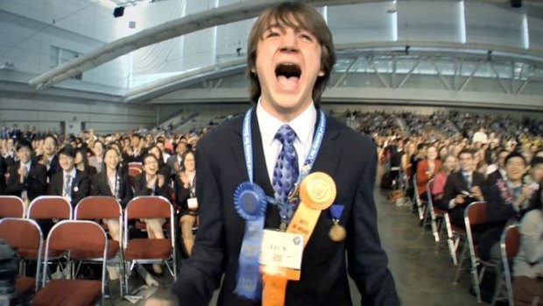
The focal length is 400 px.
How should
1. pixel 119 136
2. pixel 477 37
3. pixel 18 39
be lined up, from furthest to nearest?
pixel 477 37 → pixel 18 39 → pixel 119 136

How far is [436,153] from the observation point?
7941 mm

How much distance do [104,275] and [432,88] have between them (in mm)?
33162

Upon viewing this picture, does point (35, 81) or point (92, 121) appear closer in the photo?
point (35, 81)

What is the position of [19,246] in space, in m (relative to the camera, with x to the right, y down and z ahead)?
(-2.25, 0.84, 3.60)

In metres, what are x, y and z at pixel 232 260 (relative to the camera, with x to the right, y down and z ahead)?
(-0.11, 0.31, 1.16)

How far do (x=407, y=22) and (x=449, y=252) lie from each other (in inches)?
906

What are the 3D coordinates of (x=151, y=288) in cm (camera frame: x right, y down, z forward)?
(-134, 151, 449)

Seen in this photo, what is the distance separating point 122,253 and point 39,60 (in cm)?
2269

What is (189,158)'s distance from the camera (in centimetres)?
570

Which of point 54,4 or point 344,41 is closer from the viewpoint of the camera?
point 54,4

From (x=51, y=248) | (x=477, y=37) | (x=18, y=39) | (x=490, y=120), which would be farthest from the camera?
(x=490, y=120)

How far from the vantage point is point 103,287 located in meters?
3.49

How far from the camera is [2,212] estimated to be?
4531 millimetres

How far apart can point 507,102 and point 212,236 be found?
36.3 meters

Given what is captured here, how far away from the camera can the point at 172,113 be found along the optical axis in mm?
39625

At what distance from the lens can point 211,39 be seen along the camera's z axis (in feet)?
102

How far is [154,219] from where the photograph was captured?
16.1ft

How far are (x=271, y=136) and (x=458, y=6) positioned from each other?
2735 centimetres

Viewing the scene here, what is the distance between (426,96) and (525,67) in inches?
309

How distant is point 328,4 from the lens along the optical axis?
1839 cm

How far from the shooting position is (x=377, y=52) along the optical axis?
2972 centimetres

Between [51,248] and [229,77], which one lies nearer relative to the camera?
[51,248]
